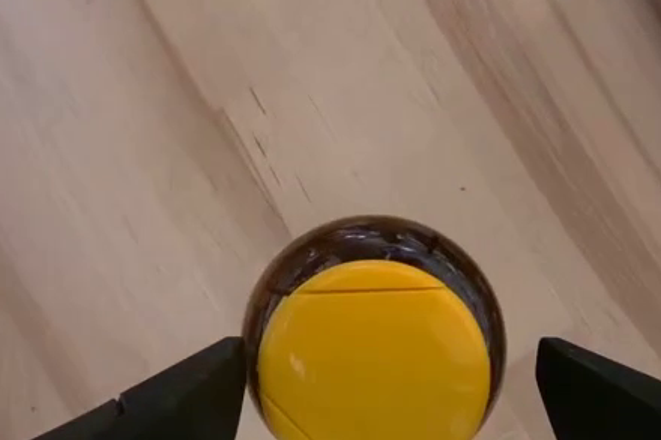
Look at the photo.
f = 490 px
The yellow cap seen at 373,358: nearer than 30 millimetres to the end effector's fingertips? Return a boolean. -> True
